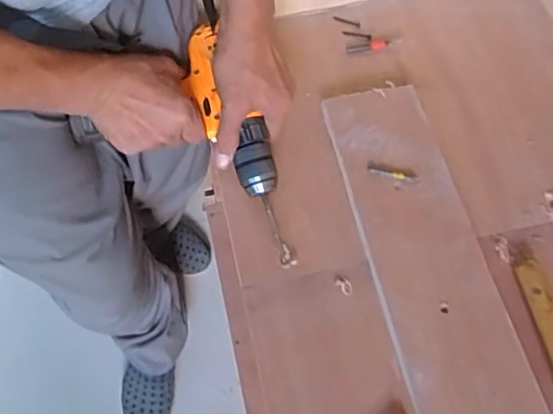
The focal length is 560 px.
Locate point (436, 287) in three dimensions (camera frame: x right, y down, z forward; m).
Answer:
(0.141, 0.068, 0.549)

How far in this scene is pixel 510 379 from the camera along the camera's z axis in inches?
20.46

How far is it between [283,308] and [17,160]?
28.4cm

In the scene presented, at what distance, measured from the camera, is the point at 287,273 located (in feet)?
1.861

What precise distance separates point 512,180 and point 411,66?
6.47 inches

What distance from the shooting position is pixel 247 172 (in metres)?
0.576

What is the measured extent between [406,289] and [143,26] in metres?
0.352

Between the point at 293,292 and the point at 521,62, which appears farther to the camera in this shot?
the point at 521,62

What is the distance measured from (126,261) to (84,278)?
0.064 meters

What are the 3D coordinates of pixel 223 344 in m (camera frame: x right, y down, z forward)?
(-0.115, 0.268, 1.187)

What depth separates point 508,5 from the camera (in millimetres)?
709

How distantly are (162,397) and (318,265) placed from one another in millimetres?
649

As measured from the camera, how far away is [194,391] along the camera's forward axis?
116.7 centimetres

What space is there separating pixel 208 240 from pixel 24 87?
0.835 meters

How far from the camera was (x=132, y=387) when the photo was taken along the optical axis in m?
1.109

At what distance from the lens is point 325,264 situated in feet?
1.878

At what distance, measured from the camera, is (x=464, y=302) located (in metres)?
0.545

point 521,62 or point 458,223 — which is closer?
point 458,223

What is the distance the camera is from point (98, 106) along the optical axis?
50.3 centimetres

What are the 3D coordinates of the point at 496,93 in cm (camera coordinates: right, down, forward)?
(24.4, -13.2, 65.6)
